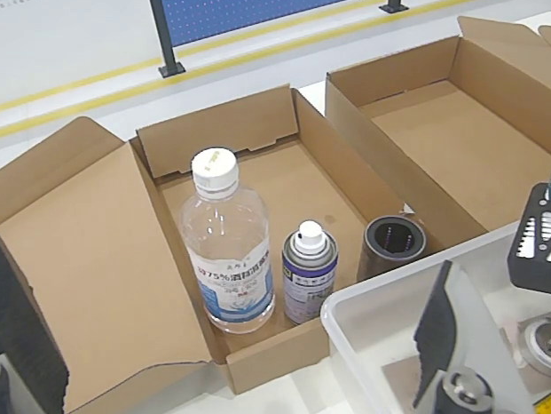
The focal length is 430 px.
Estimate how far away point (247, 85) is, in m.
2.163
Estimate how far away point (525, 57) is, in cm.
56.2
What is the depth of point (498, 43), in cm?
58.6
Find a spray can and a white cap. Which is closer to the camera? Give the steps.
Spray can: at (310, 256), depth ≈ 32.8 cm
White cap: at (216, 168), depth ≈ 27.6 cm
Depths: 27.6 < 32.8
Answer: white cap
